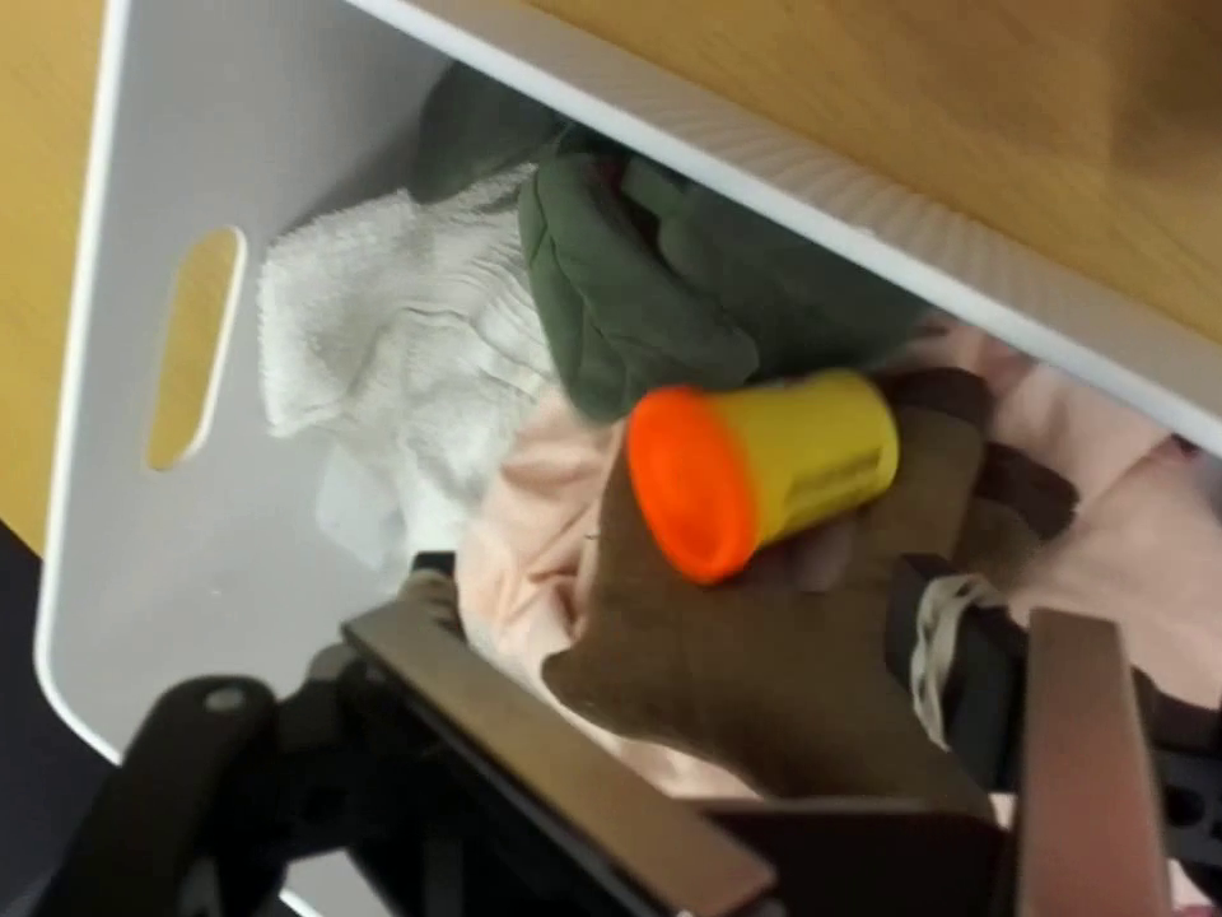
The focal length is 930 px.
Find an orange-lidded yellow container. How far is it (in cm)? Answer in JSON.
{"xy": [756, 460], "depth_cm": 21.3}
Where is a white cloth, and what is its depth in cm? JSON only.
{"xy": [405, 352], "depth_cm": 36.1}
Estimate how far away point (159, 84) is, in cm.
24.5
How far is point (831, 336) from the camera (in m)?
0.246
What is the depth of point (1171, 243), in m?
0.281
